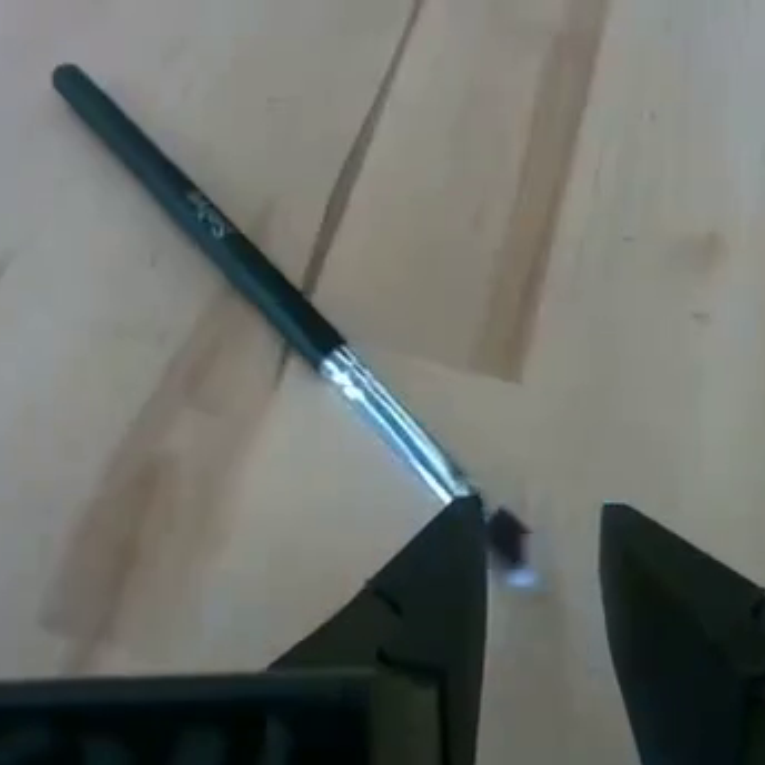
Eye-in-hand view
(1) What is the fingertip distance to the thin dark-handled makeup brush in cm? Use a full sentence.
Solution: The distance separating the thin dark-handled makeup brush from the fingertips is 6 cm.
